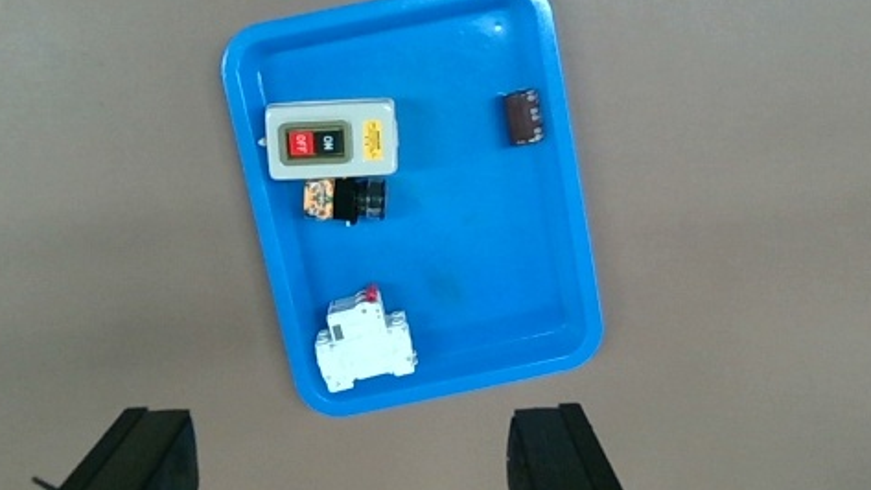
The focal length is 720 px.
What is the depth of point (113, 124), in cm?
58.7
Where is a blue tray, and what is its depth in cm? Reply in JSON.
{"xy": [479, 249], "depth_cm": 61.4}
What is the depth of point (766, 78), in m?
0.600
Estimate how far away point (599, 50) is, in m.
0.592
